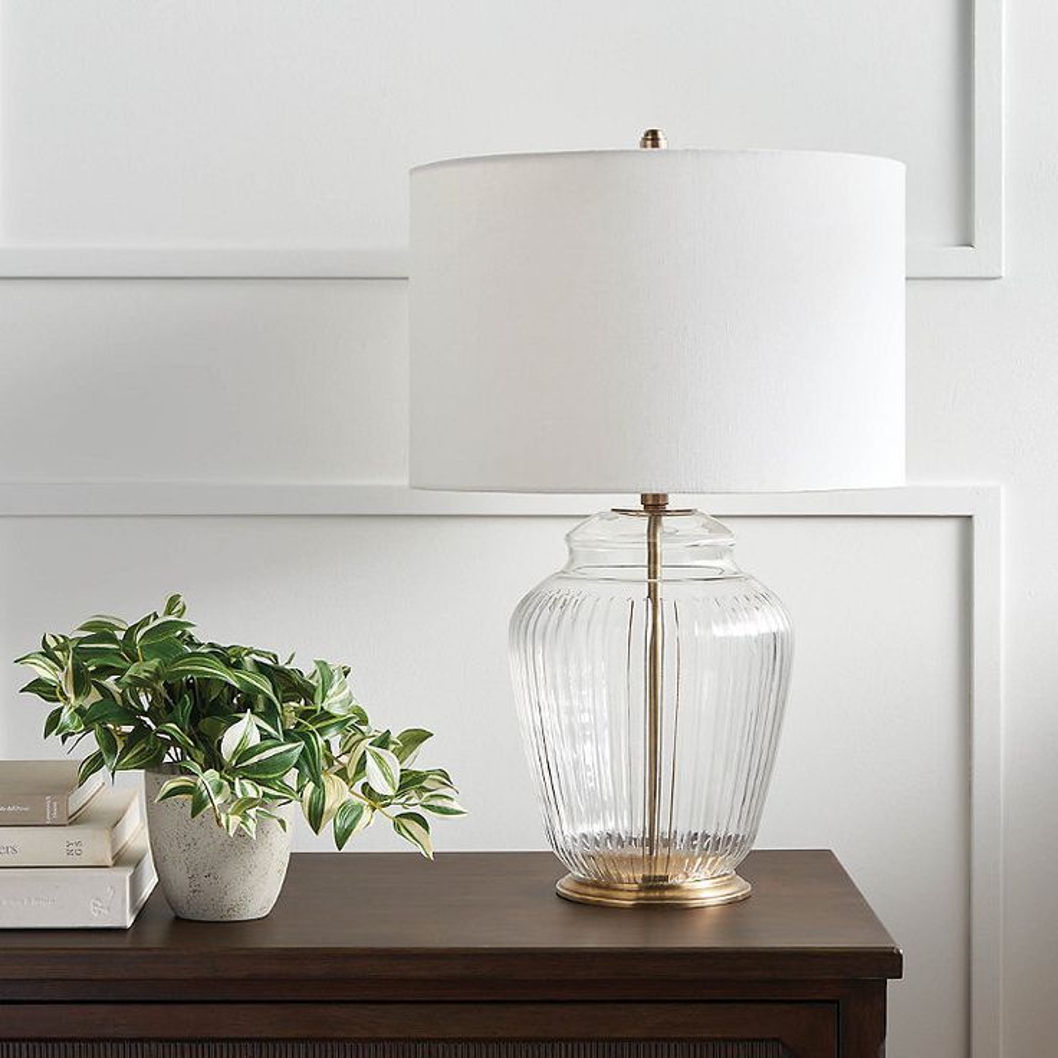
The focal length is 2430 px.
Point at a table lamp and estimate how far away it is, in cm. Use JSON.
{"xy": [651, 411], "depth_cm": 199.1}
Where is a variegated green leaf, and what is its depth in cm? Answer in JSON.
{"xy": [268, 759], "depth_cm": 202.5}
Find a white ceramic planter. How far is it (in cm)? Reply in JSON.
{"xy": [214, 860], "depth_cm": 206.0}
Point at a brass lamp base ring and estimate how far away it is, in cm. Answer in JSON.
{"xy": [654, 891], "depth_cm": 212.6}
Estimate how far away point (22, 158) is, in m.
2.469
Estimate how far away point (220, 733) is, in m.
2.055
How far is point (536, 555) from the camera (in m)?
2.477
